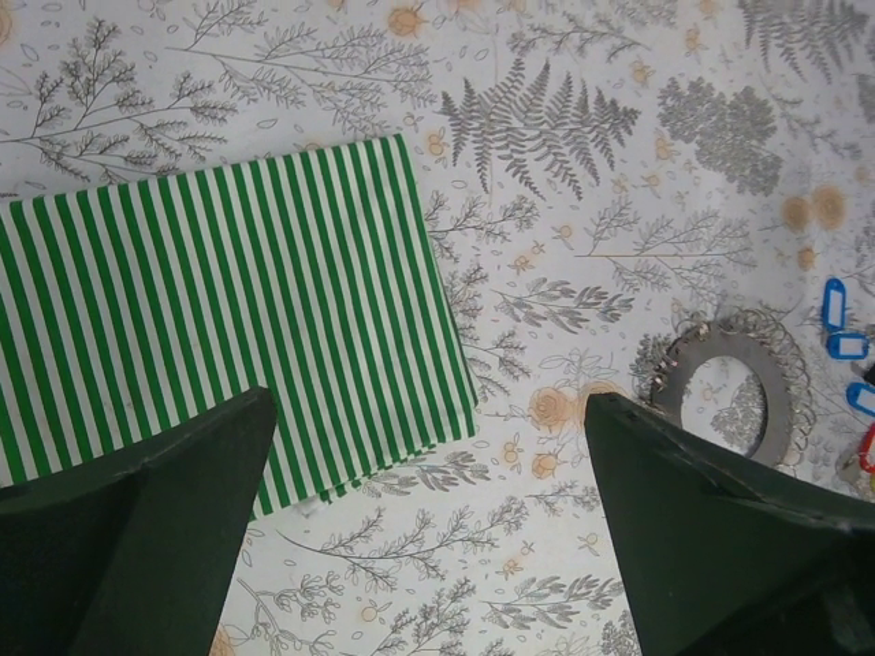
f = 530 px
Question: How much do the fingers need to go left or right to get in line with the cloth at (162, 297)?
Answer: Roughly 14.3 cm left for the cloth at (162, 297).

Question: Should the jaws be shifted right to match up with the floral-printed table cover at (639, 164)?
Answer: Yes

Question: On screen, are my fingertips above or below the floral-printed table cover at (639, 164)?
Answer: The fingertips appear below the floral-printed table cover at (639, 164) in the camera image.

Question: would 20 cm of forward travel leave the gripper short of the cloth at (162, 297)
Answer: No

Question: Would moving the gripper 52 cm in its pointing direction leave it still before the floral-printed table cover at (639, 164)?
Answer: No

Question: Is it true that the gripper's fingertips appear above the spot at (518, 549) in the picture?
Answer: Yes.

